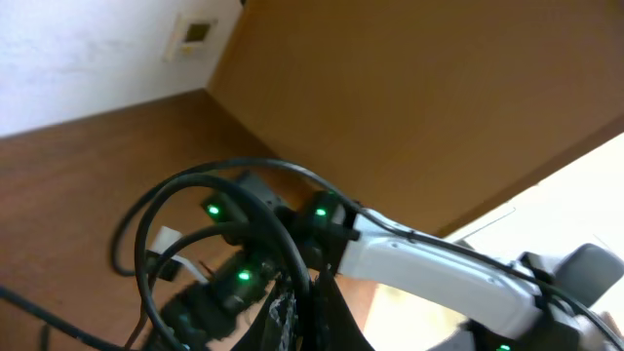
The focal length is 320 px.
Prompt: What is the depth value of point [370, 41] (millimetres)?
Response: 782 millimetres

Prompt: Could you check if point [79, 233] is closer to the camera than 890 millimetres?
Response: yes

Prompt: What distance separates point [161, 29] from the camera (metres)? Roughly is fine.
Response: 0.68 metres

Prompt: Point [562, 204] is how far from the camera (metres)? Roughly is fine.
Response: 2.12 metres

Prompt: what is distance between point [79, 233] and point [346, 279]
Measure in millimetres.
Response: 599 millimetres

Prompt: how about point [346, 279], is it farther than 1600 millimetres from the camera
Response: no

